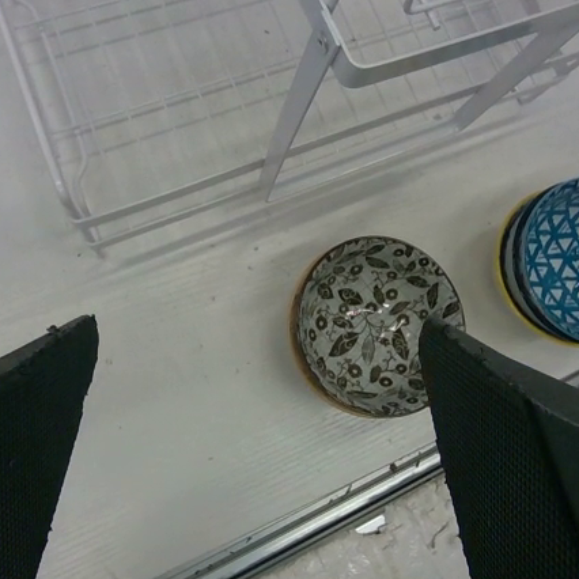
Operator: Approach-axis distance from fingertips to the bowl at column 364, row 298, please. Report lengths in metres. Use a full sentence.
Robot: Depth-wise, along the approach, the bowl at column 364, row 298 lies in front of the fingers by 0.162 metres.
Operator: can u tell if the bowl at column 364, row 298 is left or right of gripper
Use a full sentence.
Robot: To grasp the bowl at column 364, row 298, the jaws have to slide right.
